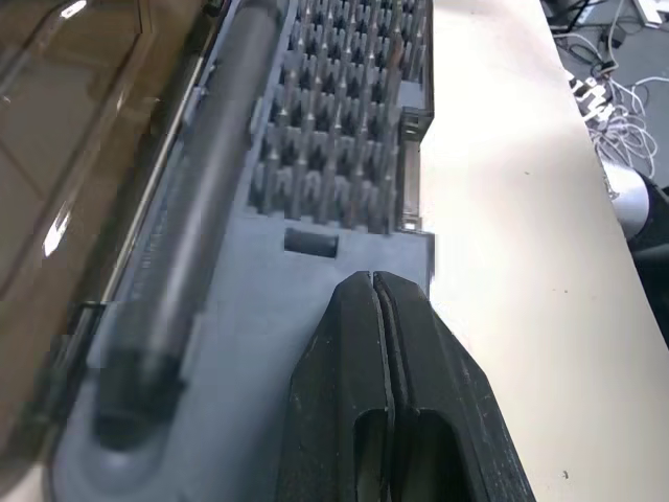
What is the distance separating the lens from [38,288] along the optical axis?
10.2cm

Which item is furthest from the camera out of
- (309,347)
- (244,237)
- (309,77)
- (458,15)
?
(458,15)

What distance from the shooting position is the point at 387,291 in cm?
8.3

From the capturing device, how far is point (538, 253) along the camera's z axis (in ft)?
0.466

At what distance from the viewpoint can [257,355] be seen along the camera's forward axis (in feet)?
0.293

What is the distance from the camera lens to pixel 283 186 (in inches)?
4.50

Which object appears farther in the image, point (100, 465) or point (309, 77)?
point (309, 77)

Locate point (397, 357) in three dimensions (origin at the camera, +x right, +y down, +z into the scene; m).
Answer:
(0.010, 0.016, 0.064)

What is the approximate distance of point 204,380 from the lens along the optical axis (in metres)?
0.085

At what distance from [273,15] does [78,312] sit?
118mm

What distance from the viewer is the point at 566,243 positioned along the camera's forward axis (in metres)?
0.146

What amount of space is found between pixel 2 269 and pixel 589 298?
173 mm

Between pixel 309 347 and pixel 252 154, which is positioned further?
pixel 252 154

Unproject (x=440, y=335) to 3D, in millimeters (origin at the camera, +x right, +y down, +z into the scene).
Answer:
(18, 14, 68)

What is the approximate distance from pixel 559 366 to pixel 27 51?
0.198 metres

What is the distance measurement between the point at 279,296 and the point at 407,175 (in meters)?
0.061

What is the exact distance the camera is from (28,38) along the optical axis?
0.138 m

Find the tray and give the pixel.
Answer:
(303, 346)
